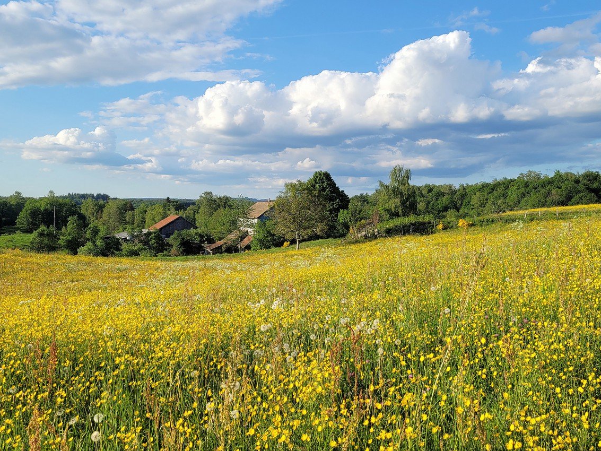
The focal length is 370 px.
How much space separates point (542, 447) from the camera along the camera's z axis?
2622 mm

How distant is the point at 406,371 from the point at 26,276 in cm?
2505

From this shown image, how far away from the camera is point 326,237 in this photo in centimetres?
5680

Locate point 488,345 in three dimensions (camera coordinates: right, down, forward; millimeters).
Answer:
(2138, 1366, 4195)

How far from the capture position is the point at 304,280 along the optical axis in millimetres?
9444

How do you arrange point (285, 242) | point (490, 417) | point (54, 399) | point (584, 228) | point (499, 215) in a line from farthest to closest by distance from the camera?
point (285, 242), point (499, 215), point (584, 228), point (54, 399), point (490, 417)

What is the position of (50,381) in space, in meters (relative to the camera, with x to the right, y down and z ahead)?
(-2.51, 1.57, 3.71)

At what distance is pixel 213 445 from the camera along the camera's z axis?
122 inches

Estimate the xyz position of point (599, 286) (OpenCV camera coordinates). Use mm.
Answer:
(4415, 900, 5457)

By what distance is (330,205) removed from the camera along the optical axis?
212 feet

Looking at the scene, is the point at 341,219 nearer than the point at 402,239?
No

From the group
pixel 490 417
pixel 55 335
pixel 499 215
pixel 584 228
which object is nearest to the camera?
pixel 490 417

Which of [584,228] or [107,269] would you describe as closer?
[584,228]

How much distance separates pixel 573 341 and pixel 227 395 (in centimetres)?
358

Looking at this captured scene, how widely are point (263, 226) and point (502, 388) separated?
2234 inches

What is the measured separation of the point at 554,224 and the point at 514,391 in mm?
22576

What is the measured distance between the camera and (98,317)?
21.1ft

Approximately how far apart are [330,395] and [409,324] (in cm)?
186

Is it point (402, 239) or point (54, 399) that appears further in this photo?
point (402, 239)

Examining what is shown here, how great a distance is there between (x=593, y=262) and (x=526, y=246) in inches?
168

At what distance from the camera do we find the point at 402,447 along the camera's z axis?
2.86m

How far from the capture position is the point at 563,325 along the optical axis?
4161mm

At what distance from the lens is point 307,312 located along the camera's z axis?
5644 mm
